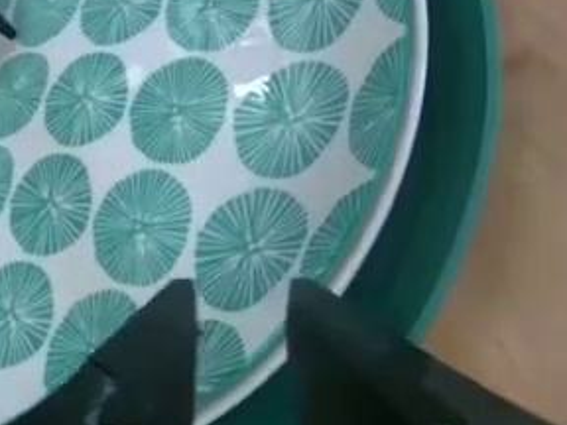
Input: From the camera, how far is pixel (x=69, y=14)?
Output: 22.6 cm
Input: Which of these two is further from the camera: pixel (x=516, y=38), pixel (x=48, y=81)?
Output: pixel (x=48, y=81)
Input: How far is pixel (x=532, y=366) from where the picture was taken?
Output: 16.6 cm
Input: Guess how far pixel (x=550, y=170) is from the lens.
Output: 17.9 cm
Input: Say the depth of pixel (x=562, y=382).
Output: 16.3 cm
